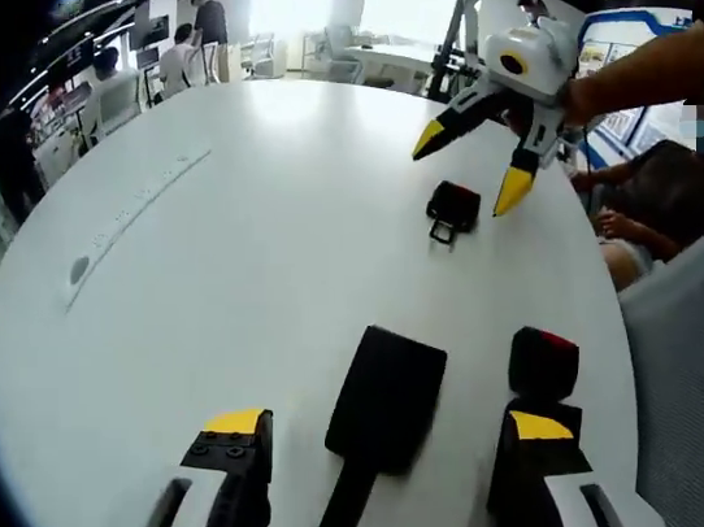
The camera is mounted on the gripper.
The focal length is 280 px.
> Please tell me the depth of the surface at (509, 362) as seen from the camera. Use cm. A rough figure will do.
Approximately 17 cm.
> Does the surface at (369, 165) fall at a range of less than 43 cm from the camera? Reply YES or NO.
YES.
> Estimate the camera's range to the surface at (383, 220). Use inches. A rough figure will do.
Approximately 10 in.
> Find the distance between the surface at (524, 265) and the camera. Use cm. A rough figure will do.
Approximately 23 cm.
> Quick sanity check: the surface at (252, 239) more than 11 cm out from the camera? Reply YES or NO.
YES.
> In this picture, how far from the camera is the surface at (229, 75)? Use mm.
Approximately 2651 mm.
